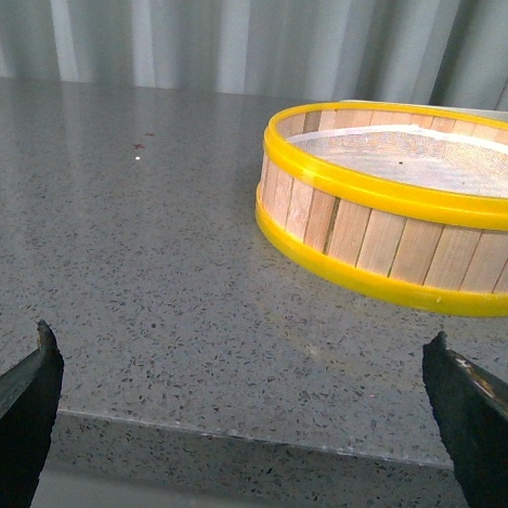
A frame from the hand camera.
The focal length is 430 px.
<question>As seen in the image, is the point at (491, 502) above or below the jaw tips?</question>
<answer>below</answer>
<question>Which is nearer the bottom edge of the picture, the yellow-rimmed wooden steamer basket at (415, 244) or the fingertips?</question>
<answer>the fingertips</answer>
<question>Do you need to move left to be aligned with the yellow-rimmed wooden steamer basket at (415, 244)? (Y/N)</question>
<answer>N</answer>
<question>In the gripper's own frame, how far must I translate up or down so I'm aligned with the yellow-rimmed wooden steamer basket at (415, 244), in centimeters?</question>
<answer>3.1 down</answer>
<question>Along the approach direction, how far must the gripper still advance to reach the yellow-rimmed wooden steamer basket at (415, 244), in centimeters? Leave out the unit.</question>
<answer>12.0</answer>
